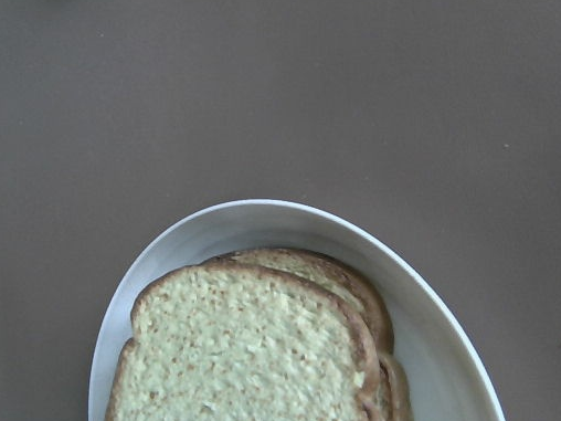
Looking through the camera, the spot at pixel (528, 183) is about 18.5 cm away.
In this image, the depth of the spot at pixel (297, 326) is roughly 19.1 cm.
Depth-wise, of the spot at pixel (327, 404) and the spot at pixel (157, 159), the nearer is the spot at pixel (327, 404).
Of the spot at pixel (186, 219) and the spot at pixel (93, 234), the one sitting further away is the spot at pixel (93, 234).
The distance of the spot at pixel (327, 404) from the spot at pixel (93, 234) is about 19.1 cm.
